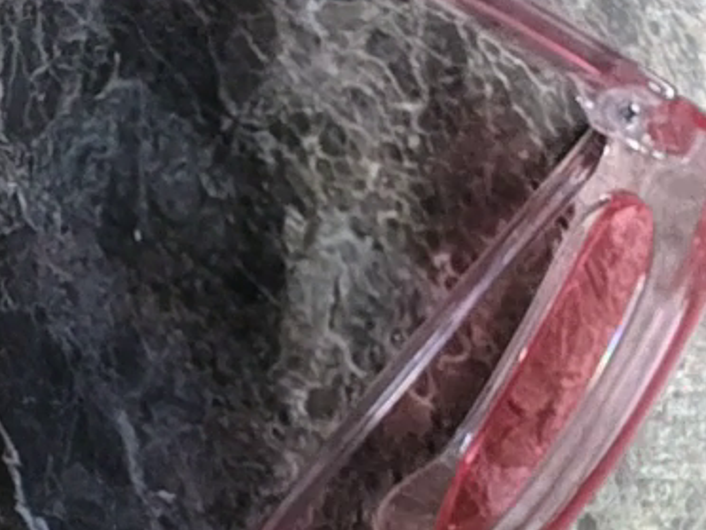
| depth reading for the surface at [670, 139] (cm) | 9.0 |
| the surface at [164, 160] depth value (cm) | 10.4 |
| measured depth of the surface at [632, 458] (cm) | 10.0 |
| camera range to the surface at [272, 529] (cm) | 11.4 |
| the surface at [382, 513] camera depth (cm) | 10.9 |
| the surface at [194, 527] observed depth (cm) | 11.7 |
